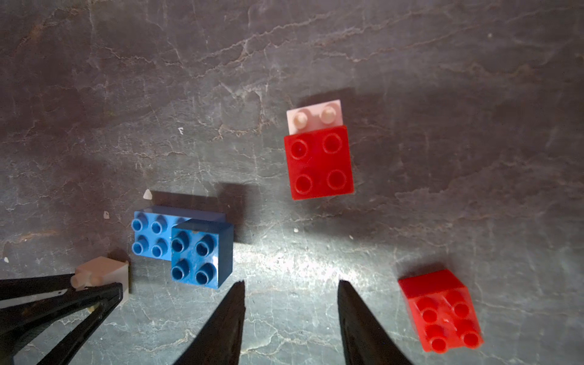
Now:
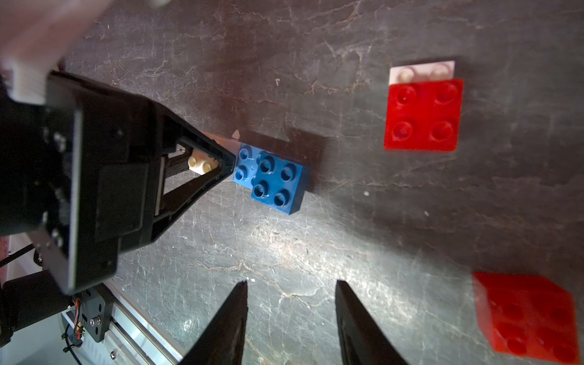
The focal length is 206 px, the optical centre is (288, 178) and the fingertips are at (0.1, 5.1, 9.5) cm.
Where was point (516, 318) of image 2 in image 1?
[433, 320]
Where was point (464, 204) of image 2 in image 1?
[378, 221]
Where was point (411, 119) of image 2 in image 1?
[308, 171]
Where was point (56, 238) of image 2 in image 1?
out of view
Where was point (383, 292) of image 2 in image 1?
[331, 321]
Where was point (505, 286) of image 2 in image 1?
[421, 287]
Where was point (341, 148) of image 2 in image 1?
[262, 190]
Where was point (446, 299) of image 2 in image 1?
[383, 310]
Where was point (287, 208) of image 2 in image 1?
[214, 282]
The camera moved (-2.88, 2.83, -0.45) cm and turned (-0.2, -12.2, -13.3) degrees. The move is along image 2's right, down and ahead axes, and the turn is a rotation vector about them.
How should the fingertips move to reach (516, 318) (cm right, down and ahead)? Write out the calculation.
Match in image 1: (433, 320)
Lens distortion: small
Corrected for the turn = (433, 320) rotated by (0.2, 12.2, 13.3) degrees = (463, 385)
Parallax in y = 385 - 318 = 67 px
Pixels from centre = 385 - 178 = 207 px
Depth = (focal length * move down - pixels from centre * move ahead) / parallax = (206 * 2.83 - 207 * (-0.45)) / 67 = (582.98 - (-93.15)) / 67 = 676.13 / 67 = 10.1 cm
Right of the camera ~ 11.3 cm
Down from the camera ~ 6.4 cm
From the fingertips = (right, down, depth) - fingertips = (11.3, 6.4, 10.1) - (0.1, 5.1, 9.5) = (11.2, 1.3, 0.6) cm
If I closed now, would that point be between the fingertips? no
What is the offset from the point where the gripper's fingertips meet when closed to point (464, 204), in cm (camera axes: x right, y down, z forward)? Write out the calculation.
Match in image 1: (378, 221)
Lens distortion: small
Corrected for the turn = (378, 221) rotated by (0.2, 12.2, 13.3) degrees = (421, 253)
Parallax in y = 253 - 204 = 49 px
Pixels from centre = 253 - 178 = 75 px
Depth = (focal length * move down - pixels from centre * move ahead) / parallax = (206 * 2.83 - 75 * (-0.45)) / 49 = (582.98 - (-33.75)) / 49 = 616.73 / 49 = 12.6 cm
Right of the camera = (x - centre x) * depth / focal length = (464 - 288) * 12.6 / 206 = 10.8 cm
Down from the camera = (y - centre y) * depth / focal length = (204 - 178) * 12.6 / 206 = 1.6 cm
From the fingertips = (right, down, depth) - fingertips = (10.8, 1.6, 12.6) - (0.1, 5.1, 9.5) = (10.7, -3.5, 3.1) cm
If I closed now, would that point be between the fingertips? no
